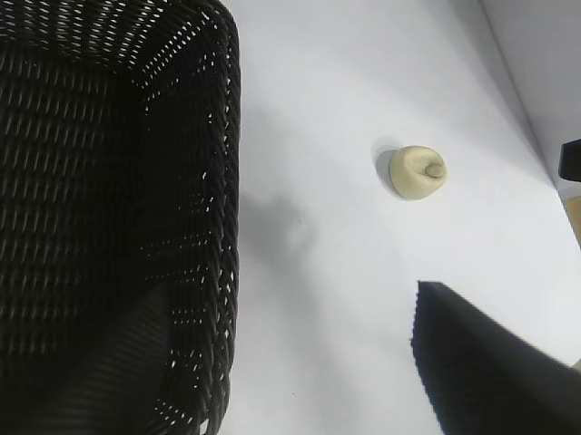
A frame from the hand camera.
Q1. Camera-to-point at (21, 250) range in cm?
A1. approximately 31.6 centimeters

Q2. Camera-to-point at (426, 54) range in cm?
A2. approximately 71.7 centimeters

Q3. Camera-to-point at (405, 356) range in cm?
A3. approximately 50.6 centimeters

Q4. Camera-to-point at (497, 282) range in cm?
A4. approximately 63.7 centimeters

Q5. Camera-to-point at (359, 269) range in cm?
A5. approximately 51.1 centimeters

